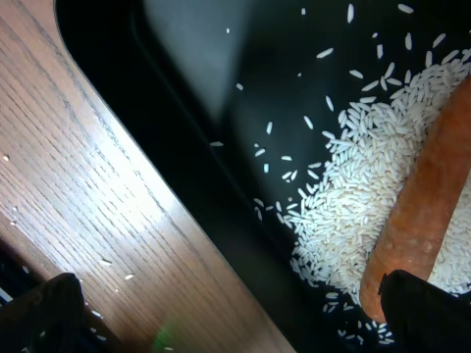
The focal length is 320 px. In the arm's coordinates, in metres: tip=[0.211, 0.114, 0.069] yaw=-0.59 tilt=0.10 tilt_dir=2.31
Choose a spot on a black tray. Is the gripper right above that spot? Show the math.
Black tray: pixel (162, 60)
Where the gripper would land: (243, 177)
Gap right in the picture ≈ -0.039 m
Gap up in the picture ≈ 0.057 m
Picture right, in the arm's axes = (cos(yaw), sin(yaw)) = (cos(-0.59), sin(-0.59)) = (0.831, -0.556)
Picture up, in the arm's axes = (-sin(yaw), cos(yaw)) = (0.556, 0.831)
Move = gap right × picture right + gap up × picture up = -0.039 × (0.831, -0.556) + 0.057 × (0.556, 0.831) = (-0.001, 0.069) m
Goal = tip + move = (0.211, 0.114) + (-0.001, 0.069) = (0.210, 0.183) m
Distance to move = √((-0.001)² + 0.069²) = 0.069 m
Lined up (within 0.02 m)? 0.069 ≥ 0.02, so no
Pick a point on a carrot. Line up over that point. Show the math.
Carrot: pixel (415, 228)
Where the gripper would land: (243, 177)
Gap right in the picture ≈ 0.081 m
Gap up in the picture ≈ -0.011 m
Picture right, in the arm's axes = (cos(yaw), sin(yaw)) = (cos(-0.59), sin(-0.59)) = (0.831, -0.556)
Picture up, in the arm's axes = (-sin(yaw), cos(yaw)) = (0.556, 0.831)
Move = gap right × picture right + gap up × picture up = 0.081 × (0.831, -0.556) + (-0.011) × (0.556, 0.831) = (0.061, -0.054) m
Goal = tip + move = (0.211, 0.114) + (0.061, -0.054) = (0.272, 0.060) m
Distance to move = √(0.061² + (-0.054)²) = 0.081 m
Lined up to begin with (within 0.02 m)? 0.081 ≥ 0.02, so no
